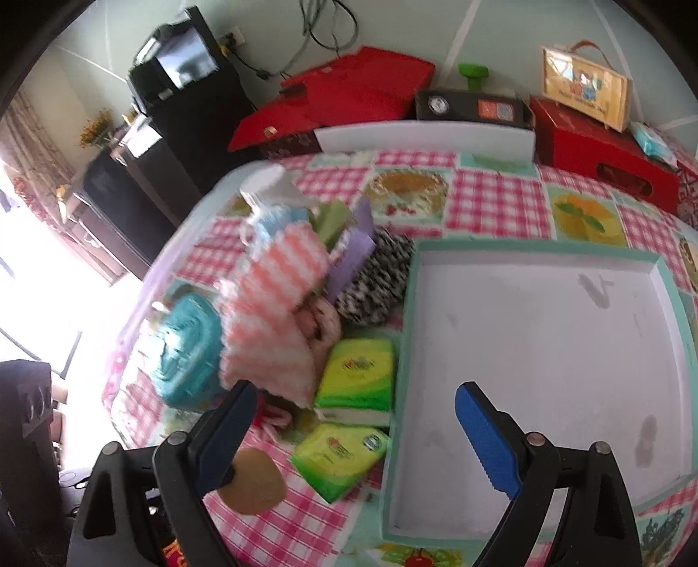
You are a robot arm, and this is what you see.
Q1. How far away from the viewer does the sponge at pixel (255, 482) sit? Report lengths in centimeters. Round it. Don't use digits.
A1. thirteen centimetres

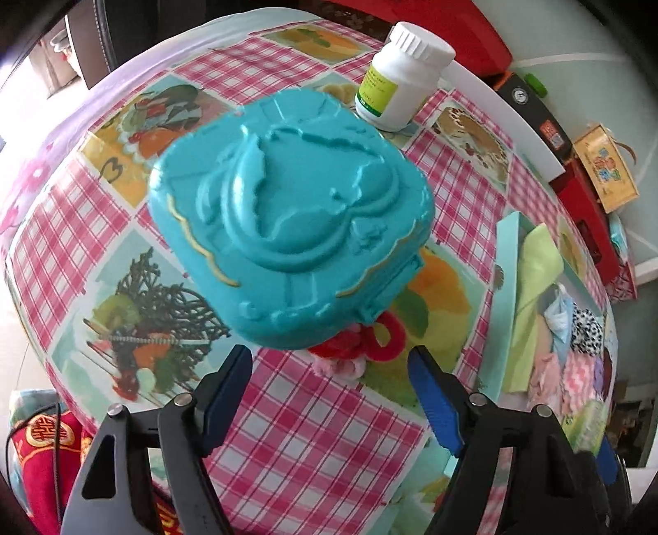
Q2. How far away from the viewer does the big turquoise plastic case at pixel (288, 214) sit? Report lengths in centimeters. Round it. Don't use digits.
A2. six centimetres

